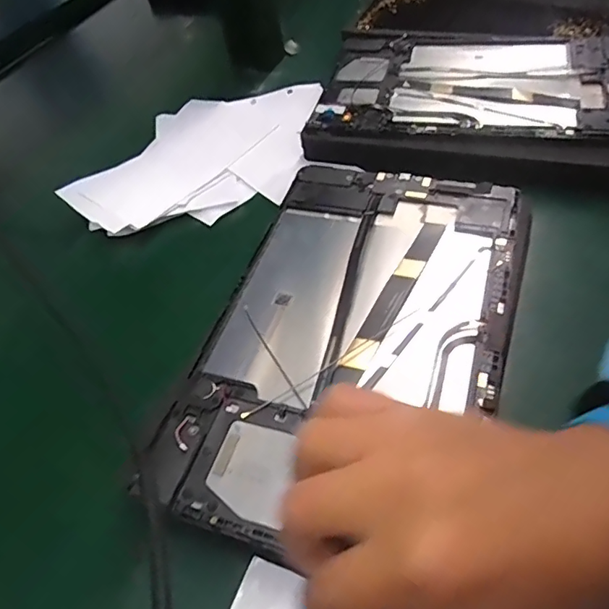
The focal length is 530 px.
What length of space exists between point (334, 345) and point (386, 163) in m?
0.19

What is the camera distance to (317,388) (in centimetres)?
25.8

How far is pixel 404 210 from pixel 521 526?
223 mm

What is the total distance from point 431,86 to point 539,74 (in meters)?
0.08

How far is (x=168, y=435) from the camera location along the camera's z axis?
0.25 m

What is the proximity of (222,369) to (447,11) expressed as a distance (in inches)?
19.98

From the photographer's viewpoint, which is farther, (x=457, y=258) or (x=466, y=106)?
(x=466, y=106)

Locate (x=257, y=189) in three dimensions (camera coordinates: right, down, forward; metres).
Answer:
(-0.036, -0.088, 0.400)

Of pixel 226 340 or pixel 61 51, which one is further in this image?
pixel 61 51

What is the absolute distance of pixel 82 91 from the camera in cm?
124.9

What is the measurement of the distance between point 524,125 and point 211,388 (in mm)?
286

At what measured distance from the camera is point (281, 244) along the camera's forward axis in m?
0.33

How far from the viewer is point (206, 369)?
274 millimetres

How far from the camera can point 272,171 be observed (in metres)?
0.41

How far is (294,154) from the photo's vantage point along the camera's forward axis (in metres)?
0.42

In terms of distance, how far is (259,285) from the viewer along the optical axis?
0.31 meters

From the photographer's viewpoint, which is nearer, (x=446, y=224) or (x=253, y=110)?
(x=446, y=224)

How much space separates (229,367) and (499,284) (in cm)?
15.1

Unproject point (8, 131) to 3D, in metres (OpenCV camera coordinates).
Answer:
(-0.708, -0.416, 1.282)

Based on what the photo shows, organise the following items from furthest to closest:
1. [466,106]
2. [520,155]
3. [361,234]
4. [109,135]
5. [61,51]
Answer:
[109,135] > [61,51] > [466,106] > [520,155] > [361,234]

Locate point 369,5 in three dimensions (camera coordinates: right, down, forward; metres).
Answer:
(0.068, -0.316, 0.544)

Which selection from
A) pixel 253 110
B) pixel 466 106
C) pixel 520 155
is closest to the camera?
pixel 520 155

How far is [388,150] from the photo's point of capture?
0.39m
